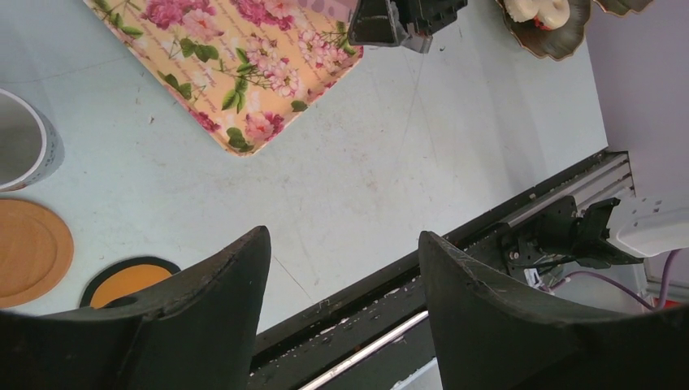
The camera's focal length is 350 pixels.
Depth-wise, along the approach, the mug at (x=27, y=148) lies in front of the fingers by 135 mm.
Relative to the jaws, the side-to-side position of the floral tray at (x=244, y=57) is 106 mm to the left.
